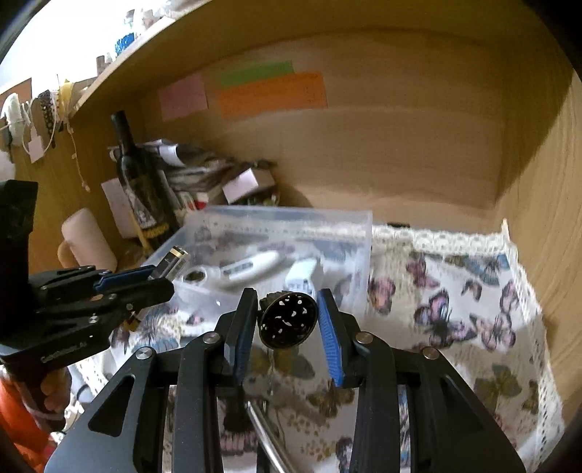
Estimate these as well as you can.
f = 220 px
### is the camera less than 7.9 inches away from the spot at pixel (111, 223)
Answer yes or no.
no

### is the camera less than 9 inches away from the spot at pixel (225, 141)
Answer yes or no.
no

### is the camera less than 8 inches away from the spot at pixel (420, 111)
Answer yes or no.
no

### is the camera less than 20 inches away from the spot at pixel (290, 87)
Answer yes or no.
yes

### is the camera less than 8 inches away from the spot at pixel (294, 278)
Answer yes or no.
no

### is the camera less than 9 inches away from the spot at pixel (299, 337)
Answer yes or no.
yes

